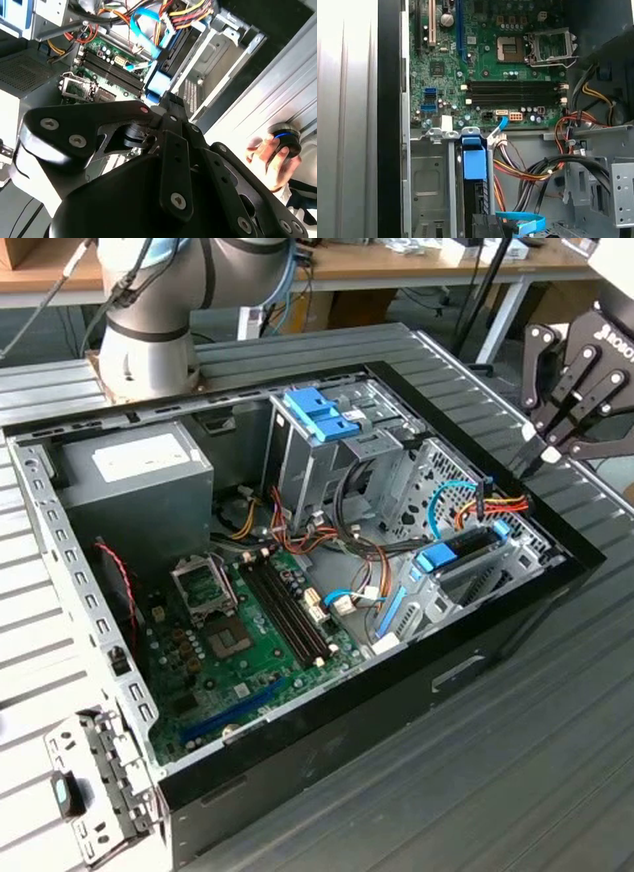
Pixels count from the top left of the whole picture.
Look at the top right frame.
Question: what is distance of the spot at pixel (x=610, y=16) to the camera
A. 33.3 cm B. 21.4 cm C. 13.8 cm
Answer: A

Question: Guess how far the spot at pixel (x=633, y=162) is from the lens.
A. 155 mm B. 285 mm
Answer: B

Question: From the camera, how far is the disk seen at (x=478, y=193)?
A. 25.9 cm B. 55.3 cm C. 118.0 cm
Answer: A

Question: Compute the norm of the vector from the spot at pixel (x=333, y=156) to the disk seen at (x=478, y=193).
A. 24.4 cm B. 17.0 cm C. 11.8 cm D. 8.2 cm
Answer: A

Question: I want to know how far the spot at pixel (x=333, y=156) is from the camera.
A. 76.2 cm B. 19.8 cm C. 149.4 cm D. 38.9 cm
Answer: D

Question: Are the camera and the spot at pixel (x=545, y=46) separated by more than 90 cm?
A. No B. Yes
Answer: A

